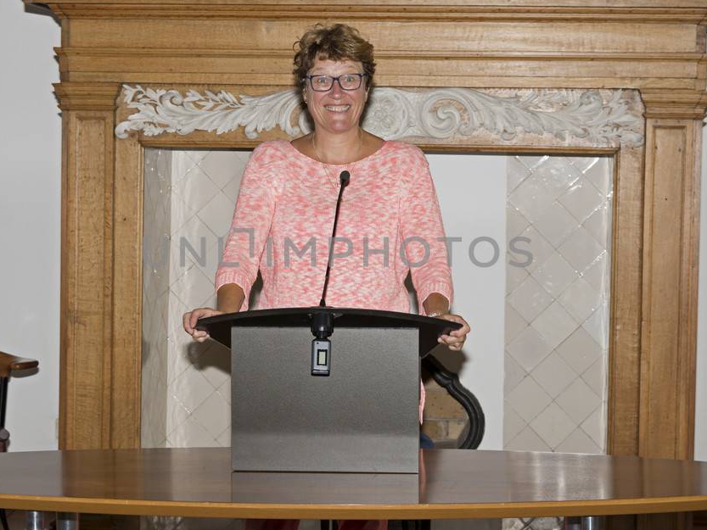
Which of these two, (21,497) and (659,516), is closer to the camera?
(21,497)

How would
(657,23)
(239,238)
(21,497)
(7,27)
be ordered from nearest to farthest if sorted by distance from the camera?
(21,497), (239,238), (657,23), (7,27)

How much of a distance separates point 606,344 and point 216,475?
8.27 feet

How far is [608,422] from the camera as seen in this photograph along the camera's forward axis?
442cm

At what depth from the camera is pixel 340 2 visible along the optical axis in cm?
427

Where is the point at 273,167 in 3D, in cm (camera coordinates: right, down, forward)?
(-19, -23, 297)

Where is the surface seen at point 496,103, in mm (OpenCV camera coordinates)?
(480, -543, 4313)

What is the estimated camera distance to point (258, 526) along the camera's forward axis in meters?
2.89

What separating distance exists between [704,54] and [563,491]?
2.43m

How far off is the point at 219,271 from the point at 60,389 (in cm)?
174

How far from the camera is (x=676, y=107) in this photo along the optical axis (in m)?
4.23

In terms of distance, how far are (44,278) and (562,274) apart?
2099mm

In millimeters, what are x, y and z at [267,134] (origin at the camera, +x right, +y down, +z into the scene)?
(-293, -447, 4369)

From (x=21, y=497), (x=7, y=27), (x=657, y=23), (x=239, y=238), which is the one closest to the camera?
(x=21, y=497)

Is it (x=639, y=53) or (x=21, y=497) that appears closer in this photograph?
(x=21, y=497)

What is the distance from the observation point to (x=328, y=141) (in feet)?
9.80

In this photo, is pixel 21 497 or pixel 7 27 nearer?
pixel 21 497

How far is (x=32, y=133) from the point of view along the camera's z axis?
5.20 m

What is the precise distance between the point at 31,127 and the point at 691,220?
8.65 ft

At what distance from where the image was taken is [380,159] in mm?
2986

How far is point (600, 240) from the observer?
4560mm

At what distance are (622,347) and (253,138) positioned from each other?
1.44 metres

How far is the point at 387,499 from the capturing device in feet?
6.76
